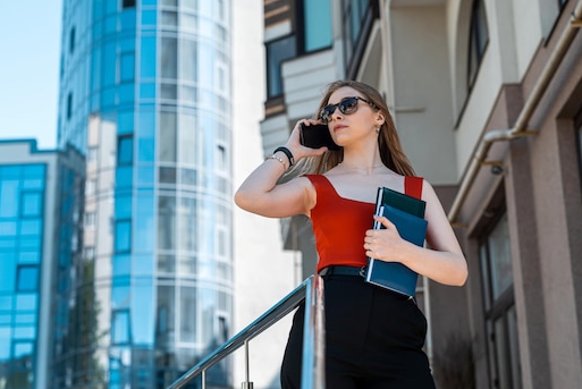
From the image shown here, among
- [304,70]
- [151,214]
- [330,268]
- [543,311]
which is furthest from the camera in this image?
[151,214]

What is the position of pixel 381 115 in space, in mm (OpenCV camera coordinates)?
(307, -268, 3587)

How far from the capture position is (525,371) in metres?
8.39

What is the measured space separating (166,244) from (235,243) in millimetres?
4620

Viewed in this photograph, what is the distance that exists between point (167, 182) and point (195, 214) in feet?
5.01

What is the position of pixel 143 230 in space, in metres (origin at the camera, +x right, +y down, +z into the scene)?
(-5.08, 1.25, 36.49)

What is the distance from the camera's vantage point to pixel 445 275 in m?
3.22

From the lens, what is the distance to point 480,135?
10804 mm

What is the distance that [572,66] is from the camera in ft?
23.6

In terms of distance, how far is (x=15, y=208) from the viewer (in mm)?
46947

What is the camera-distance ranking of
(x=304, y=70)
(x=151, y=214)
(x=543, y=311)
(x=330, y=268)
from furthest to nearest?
(x=151, y=214), (x=304, y=70), (x=543, y=311), (x=330, y=268)

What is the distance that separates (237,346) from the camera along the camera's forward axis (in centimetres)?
415

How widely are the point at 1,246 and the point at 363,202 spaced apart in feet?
149

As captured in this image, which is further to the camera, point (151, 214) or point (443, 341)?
point (151, 214)

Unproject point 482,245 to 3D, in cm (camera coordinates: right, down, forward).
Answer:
(215, 57, 1193)

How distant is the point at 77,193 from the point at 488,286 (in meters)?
29.3

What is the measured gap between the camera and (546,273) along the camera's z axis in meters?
8.27

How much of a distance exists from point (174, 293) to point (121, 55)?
347 inches

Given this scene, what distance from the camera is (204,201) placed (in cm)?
3783

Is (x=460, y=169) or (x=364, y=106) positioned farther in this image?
(x=460, y=169)

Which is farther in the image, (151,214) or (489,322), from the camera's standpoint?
(151,214)

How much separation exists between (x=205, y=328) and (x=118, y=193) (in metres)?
5.62

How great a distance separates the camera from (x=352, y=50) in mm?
17039
